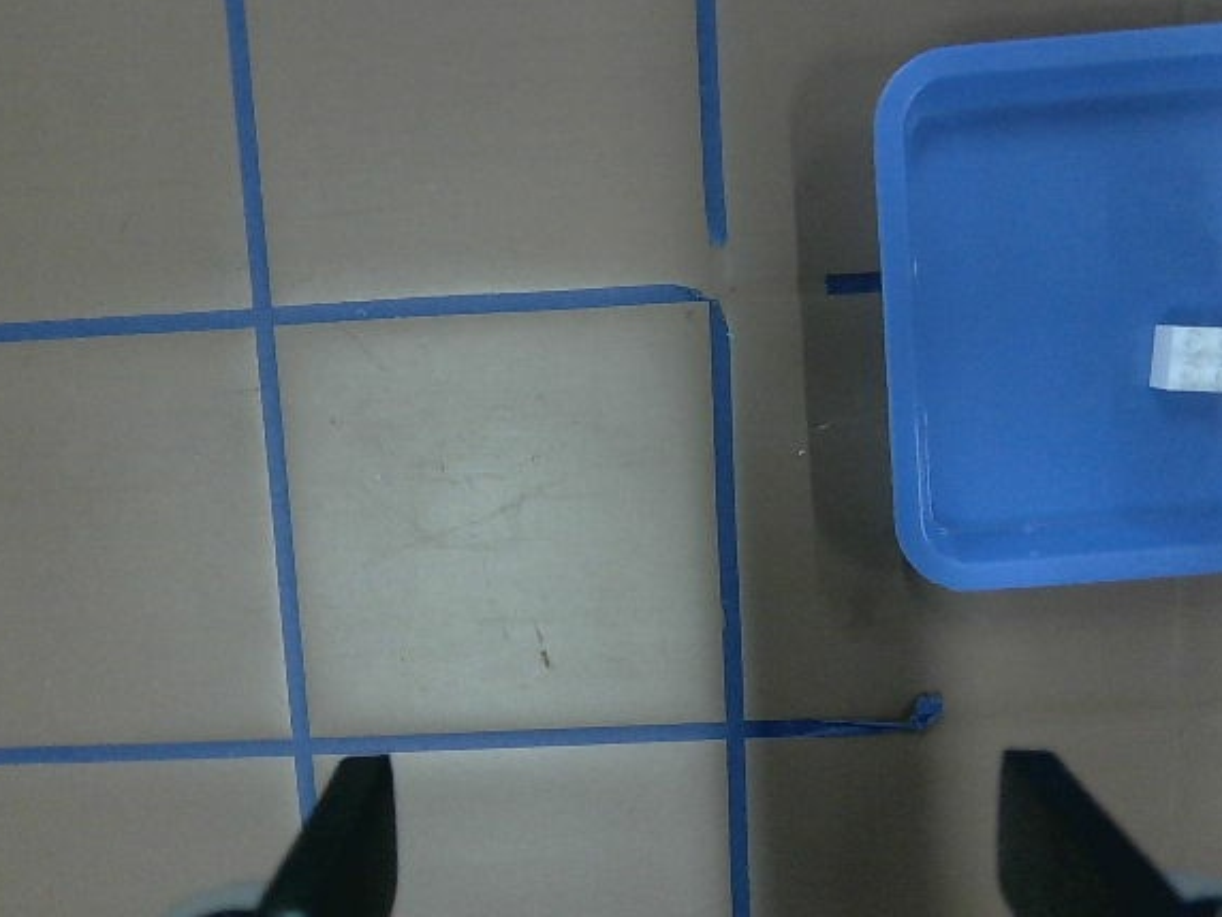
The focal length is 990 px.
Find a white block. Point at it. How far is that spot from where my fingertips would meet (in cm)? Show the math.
Where the fingertips would meet: pixel (702, 763), depth: about 16.0 cm
White block: pixel (1191, 355), depth: about 49.4 cm
Forward = object depth - fingertip depth = 49.4 - 16.0 = 33.4 cm
Right of the fingertips: about 27.0 cm
Down from the fingertips: about -8.4 cm
Distance = sqrt(forward^2 + right^2 + down^2) = sqrt(33.4^2 + 27.0^2 + (-8.4)^2) = 43.8 cm
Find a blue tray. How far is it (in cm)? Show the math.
Location: (1086, 191)
Edges: (1086, 37), (1115, 577)
Apparent size = sqrt((1115 - 1086)^2 + (577 - 37)^2) = 541 px
True size: about 26.5 cm
Distance from the camera = focal length * true size / apparent size = 990 * 26.5 / 541 = 48.5 cm
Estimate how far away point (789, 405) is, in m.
0.52
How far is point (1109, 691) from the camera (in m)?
0.53
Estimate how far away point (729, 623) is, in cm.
53.6
